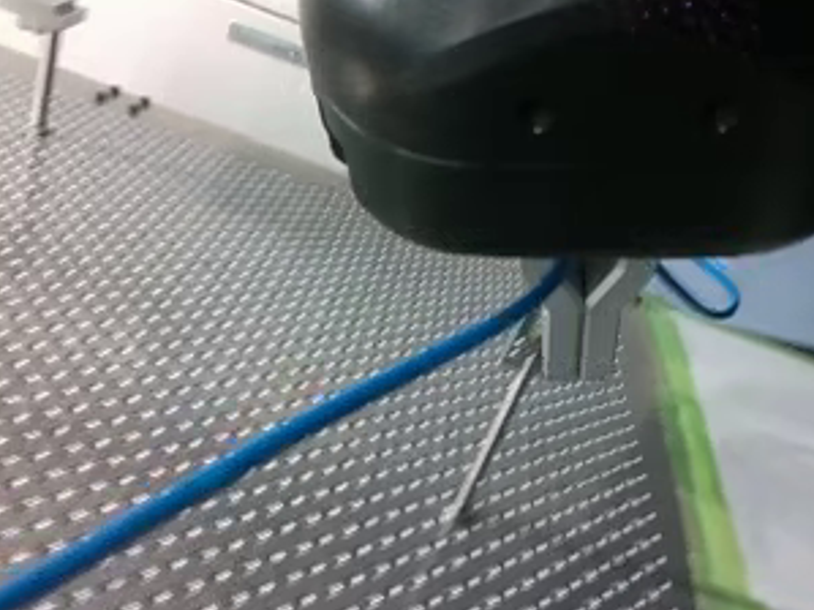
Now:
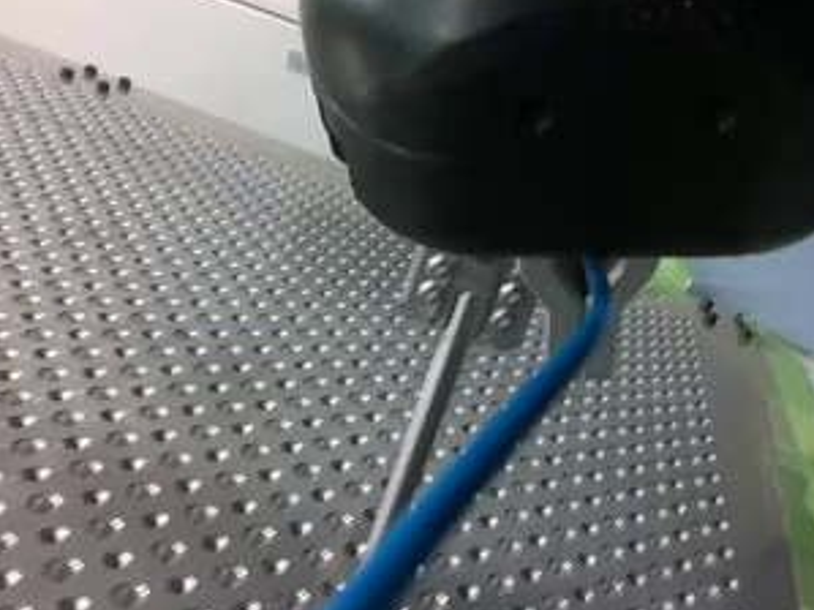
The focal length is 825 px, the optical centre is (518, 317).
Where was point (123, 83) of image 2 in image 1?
[143, 101]
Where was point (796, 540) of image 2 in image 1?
[674, 448]
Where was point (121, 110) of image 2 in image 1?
[156, 133]
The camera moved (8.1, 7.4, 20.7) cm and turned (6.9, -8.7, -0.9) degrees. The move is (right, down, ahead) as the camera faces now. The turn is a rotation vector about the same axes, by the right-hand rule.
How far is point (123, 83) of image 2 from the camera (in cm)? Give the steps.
In image 1: (143, 101)
Lens distortion: small
Corrected for the turn = (143, 101) rotated by (-6.9, 8.7, 0.9) degrees = (295, 209)
Shift in x = 295 - 123 = 172 px
Pixels from centre = 295 - 518 = -223 px
Depth = (focal length * move right - pixels from centre * move ahead) / shift = (825 * 8.1 - (-223) * 20.7) / 172 = (6682.5 - (-4616.1)) / 172 = 11298.6 / 172 = 65.7 cm
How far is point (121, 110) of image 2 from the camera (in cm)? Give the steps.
In image 1: (156, 133)
Lens distortion: small
Corrected for the turn = (156, 133) rotated by (-6.9, 8.7, 0.9) degrees = (304, 238)
Shift in x = 304 - 121 = 183 px
Pixels from centre = 304 - 518 = -214 px
Depth = (focal length * move right - pixels from centre * move ahead) / shift = (825 * 8.1 - (-214) * 20.7) / 183 = (6682.5 - (-4429.8)) / 183 = 11112.3 / 183 = 60.7 cm
